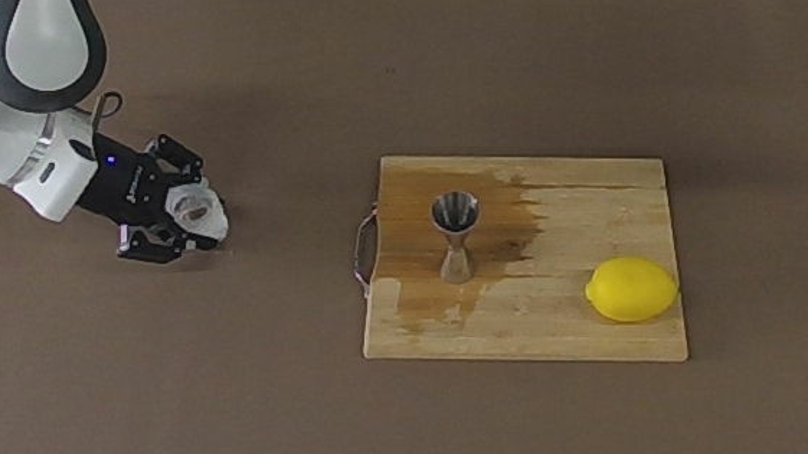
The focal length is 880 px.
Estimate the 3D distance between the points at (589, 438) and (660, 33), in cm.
54.4
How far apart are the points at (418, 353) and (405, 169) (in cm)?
21.8
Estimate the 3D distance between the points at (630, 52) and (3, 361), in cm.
79.7
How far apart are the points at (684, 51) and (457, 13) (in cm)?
30.4
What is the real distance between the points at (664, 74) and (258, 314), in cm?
57.5
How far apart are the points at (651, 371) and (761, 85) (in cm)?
41.3
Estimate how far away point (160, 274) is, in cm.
95.5
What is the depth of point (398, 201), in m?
0.992
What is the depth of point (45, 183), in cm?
81.0
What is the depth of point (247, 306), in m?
0.937
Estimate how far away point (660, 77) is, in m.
1.131
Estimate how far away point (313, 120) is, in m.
1.077
